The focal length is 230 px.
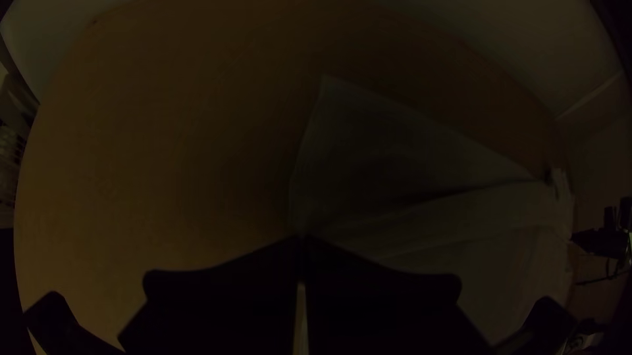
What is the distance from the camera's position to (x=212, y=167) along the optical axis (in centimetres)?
13.9

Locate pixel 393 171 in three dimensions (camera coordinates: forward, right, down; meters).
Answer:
(0.137, 0.058, -0.006)

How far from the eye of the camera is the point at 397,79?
193 millimetres

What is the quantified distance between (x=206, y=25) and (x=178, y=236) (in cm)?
20.6

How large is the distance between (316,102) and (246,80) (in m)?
0.059

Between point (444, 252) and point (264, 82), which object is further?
point (264, 82)

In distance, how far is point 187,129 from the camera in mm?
144

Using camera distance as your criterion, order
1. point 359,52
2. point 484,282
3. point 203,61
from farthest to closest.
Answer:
1. point 359,52
2. point 203,61
3. point 484,282

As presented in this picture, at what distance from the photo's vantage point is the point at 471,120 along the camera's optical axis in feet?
0.655

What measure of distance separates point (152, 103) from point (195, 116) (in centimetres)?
4.4

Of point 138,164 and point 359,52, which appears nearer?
point 138,164

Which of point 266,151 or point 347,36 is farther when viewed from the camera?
point 347,36

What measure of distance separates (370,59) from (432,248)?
180 mm

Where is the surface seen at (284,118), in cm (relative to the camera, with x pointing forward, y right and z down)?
(15.8, -1.3, -4.4)

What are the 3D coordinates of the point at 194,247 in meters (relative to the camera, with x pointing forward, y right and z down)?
(0.123, -0.065, 0.041)

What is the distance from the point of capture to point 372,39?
0.210m

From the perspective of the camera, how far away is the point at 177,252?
12.0cm

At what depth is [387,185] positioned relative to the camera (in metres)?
0.135

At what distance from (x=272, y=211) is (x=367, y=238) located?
59 millimetres

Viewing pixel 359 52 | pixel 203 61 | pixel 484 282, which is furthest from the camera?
pixel 359 52

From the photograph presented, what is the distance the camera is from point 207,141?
0.471ft

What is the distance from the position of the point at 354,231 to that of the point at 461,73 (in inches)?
11.19

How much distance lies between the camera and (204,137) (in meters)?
0.144
